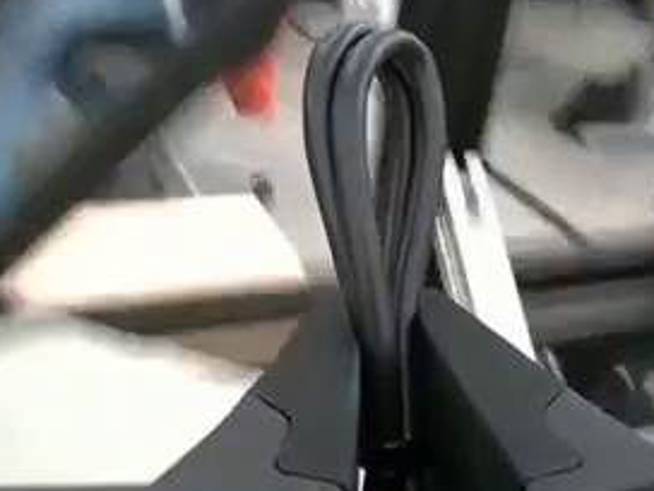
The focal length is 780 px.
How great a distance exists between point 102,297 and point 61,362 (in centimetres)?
15.4

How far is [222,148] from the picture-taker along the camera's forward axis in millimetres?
2468

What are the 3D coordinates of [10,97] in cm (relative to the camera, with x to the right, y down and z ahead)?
(-79.3, -37.0, 190.4)

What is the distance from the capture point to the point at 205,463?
6.3 cm

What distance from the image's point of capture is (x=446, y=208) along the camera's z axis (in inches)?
11.97

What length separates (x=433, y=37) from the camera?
27.9 cm

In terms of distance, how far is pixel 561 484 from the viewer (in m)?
0.06

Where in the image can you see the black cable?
(369,167)

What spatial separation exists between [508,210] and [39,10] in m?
1.53

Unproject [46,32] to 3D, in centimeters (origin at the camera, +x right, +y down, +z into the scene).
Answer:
(-69.3, -52.5, 186.9)

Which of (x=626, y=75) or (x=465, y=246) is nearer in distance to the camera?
(x=465, y=246)

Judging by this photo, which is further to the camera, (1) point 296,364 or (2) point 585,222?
(2) point 585,222

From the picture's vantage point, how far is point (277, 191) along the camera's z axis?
226.0 centimetres

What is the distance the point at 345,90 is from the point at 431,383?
36 mm

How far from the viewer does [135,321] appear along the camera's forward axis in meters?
0.35

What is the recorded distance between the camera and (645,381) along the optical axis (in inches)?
16.24

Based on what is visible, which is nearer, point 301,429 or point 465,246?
point 301,429

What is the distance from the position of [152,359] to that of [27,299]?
0.17m
